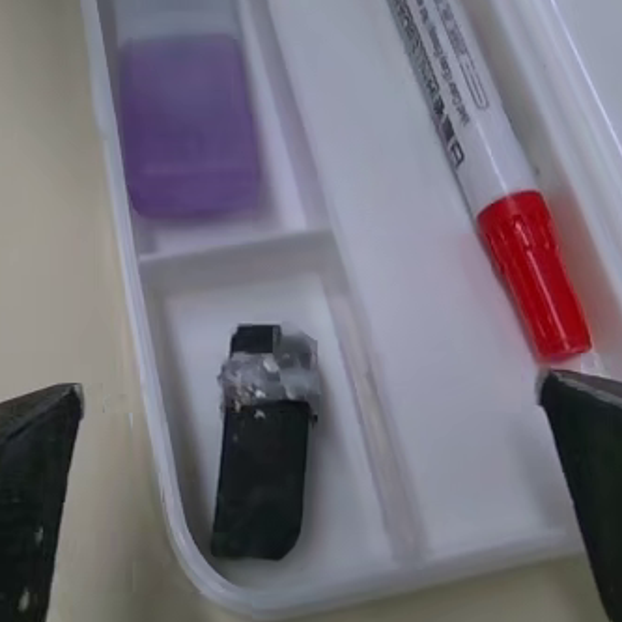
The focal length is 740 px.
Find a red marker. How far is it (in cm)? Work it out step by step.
Pixel: (490, 165)
Edge pixels: (437, 127), (499, 101)
Size in the image = √((499 - 437)² + (127 - 101)²) = 67 px
Real size ≈ 1.3 cm
Depth = focal length × real size / size in the image = 740 × 1.3 / 67 = 14.4 cm
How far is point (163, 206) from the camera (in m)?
0.140
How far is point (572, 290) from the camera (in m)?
0.136
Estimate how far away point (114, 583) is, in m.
0.122
